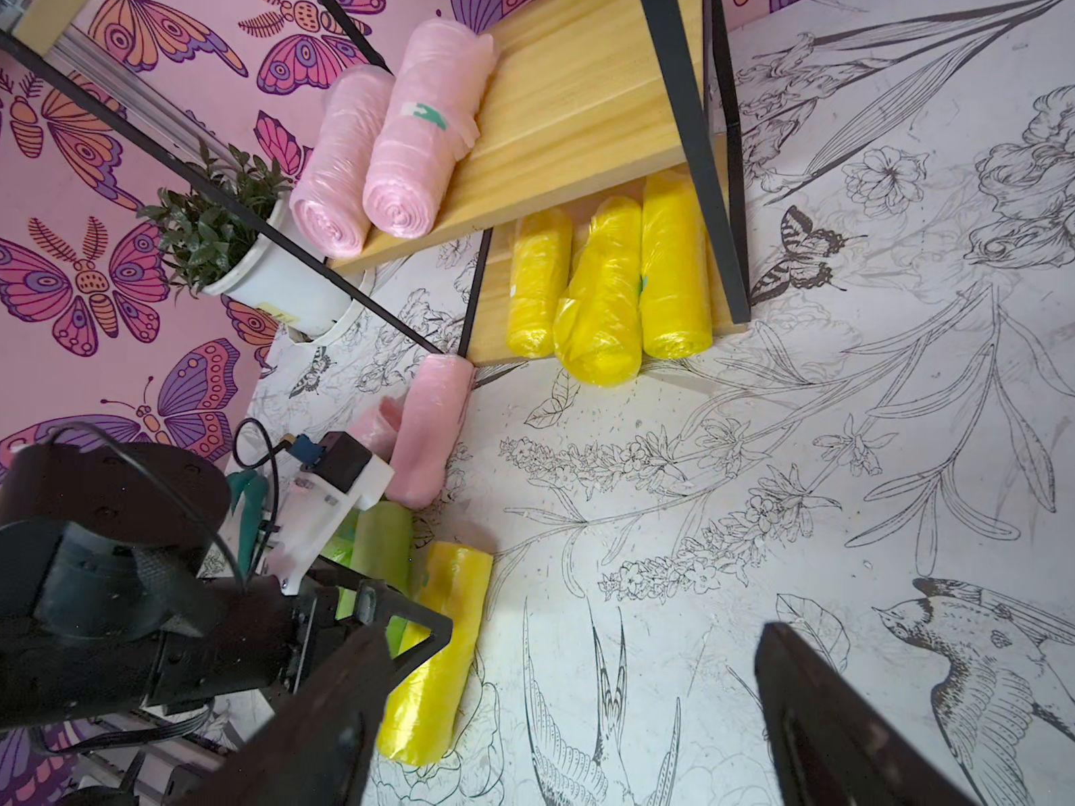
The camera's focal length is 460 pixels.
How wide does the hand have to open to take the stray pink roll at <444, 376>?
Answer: 5.5 centimetres.
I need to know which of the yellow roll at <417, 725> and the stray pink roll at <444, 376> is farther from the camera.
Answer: The stray pink roll.
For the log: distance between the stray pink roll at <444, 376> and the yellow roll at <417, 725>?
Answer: 26.5 centimetres.
